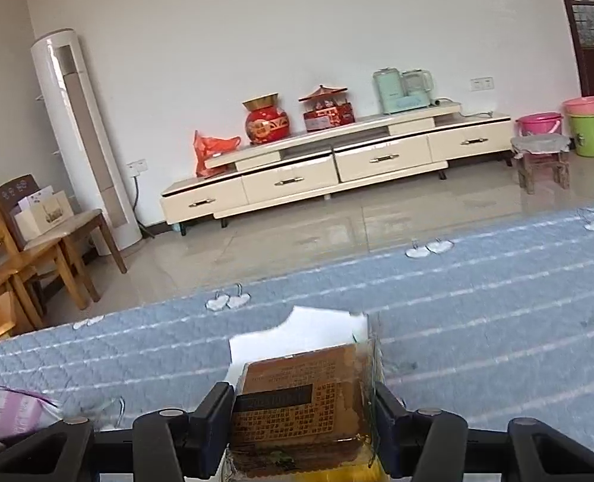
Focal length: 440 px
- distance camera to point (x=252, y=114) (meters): 2.51
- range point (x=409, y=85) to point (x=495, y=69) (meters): 0.56
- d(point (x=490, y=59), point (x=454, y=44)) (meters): 0.23
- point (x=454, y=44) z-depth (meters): 2.28
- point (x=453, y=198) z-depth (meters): 2.09
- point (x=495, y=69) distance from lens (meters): 2.29
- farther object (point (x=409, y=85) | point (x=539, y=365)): point (x=409, y=85)
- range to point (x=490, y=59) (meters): 2.28
